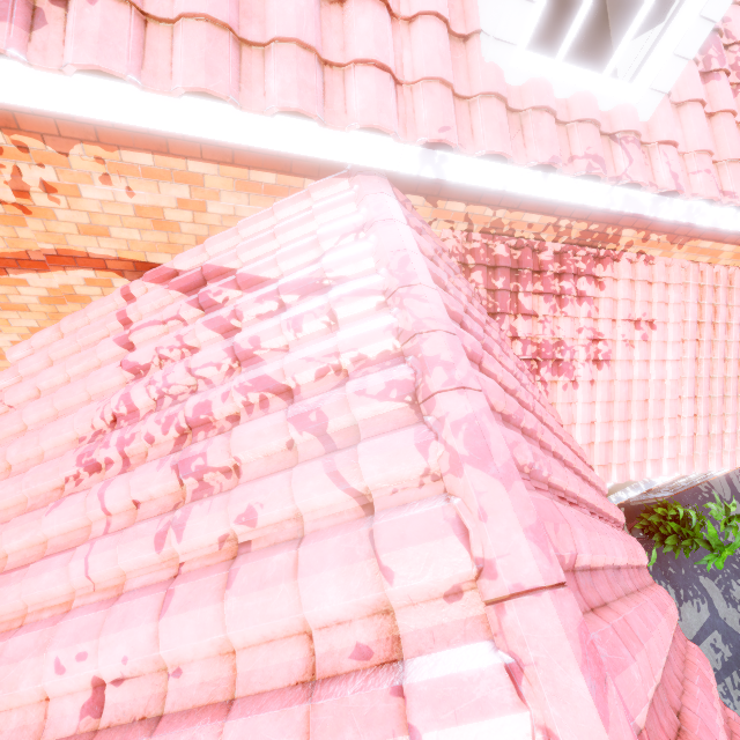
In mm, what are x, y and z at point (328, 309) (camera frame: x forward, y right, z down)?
(2482, -275, -407)

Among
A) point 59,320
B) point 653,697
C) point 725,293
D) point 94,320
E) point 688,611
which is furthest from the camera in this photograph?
point 688,611

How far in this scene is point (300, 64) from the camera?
97.0 inches

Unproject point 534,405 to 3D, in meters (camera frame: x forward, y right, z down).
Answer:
(3.32, 1.48, 0.32)

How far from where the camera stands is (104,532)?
7.61 ft

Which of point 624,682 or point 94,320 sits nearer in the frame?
point 624,682

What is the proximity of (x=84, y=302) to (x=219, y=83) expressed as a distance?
118 inches

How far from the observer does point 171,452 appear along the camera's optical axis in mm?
2447

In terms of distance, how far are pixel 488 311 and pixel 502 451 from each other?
307 centimetres

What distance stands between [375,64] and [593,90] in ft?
6.89

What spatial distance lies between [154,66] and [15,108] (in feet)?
4.33

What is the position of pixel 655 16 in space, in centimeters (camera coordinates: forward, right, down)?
(347, 267, -331)

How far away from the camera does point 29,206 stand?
10.5 feet

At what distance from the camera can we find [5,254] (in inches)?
137

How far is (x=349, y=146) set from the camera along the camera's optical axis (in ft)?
8.96

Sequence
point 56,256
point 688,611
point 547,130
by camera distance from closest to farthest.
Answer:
point 547,130
point 56,256
point 688,611

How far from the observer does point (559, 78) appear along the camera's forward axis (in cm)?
319

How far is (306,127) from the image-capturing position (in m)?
2.58

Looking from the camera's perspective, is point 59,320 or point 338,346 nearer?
point 338,346

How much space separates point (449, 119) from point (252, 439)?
2.70 m

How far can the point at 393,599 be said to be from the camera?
4.89ft

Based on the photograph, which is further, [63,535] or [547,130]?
[547,130]

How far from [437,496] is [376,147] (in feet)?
8.24
